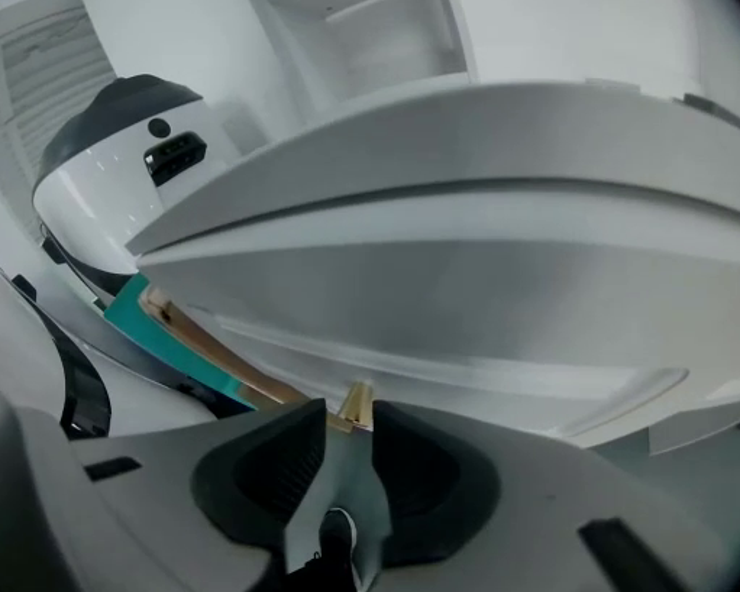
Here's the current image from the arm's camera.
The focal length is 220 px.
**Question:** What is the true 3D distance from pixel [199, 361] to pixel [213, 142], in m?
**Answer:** ~0.536 metres

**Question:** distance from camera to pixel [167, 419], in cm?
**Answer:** ~39.1 centimetres

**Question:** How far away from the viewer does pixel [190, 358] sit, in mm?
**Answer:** ~332 millimetres

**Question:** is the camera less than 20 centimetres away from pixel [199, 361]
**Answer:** no

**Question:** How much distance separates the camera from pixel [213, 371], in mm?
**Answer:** ~383 millimetres

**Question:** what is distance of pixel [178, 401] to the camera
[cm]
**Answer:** ~46.6 centimetres

